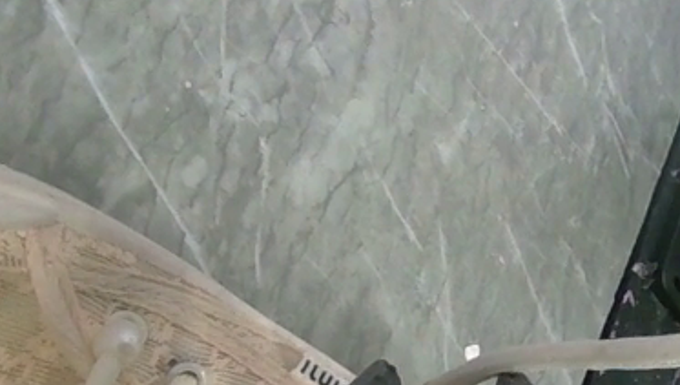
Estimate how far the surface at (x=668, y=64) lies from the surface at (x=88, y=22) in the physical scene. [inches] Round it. approx. 13 inches
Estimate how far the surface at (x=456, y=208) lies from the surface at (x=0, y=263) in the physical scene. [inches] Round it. approx. 7 inches
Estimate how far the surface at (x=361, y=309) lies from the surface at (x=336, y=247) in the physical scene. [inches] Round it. approx. 1 inch
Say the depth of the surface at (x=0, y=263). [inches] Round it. approx. 7 inches
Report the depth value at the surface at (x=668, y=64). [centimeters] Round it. approx. 43 centimeters
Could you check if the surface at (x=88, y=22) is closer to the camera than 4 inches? no
